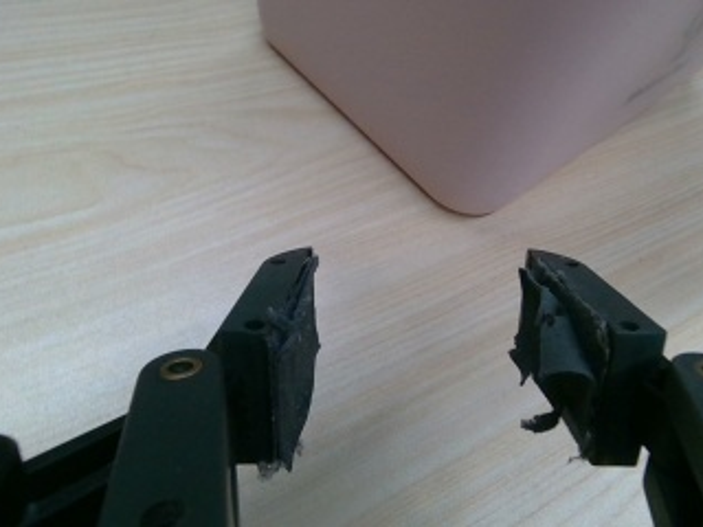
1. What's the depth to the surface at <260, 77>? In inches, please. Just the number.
8.3
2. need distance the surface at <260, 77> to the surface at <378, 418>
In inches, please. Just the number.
6.0
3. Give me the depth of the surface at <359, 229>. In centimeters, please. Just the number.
17.4
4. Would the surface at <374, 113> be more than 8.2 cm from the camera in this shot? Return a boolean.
true
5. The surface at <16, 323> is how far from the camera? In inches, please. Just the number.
5.5
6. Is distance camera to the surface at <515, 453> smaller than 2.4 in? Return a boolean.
false
